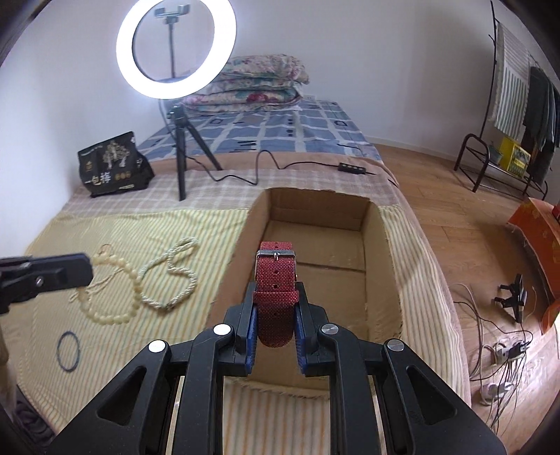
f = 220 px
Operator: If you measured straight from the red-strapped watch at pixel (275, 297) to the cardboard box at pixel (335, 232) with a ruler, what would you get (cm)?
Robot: It comes to 25.2 cm.
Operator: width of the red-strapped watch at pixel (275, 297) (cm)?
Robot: Just about 2.1 cm.
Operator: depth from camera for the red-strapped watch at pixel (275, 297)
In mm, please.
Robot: 95 mm or so.
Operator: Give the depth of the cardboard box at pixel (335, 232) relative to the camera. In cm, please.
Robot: Its depth is about 32.7 cm.
